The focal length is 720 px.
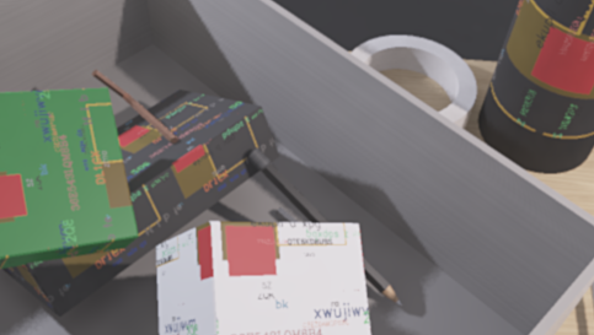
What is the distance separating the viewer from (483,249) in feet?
1.400

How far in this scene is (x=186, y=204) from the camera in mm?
424

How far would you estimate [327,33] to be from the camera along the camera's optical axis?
1.974 meters

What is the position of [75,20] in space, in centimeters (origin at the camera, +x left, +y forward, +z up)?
(15.9, 51.7, 10.6)

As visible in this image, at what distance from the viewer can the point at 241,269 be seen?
30.7 cm

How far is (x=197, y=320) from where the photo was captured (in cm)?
31.0

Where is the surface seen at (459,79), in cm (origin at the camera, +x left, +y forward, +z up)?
(-12.5, 55.6, 6.8)

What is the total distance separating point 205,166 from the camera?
42.8 centimetres

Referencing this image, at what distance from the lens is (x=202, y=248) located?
310 mm

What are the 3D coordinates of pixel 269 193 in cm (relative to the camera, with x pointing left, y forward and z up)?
(1.9, 50.2, -1.8)

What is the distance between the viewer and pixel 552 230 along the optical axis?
14.82 inches

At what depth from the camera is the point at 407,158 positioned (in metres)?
0.432
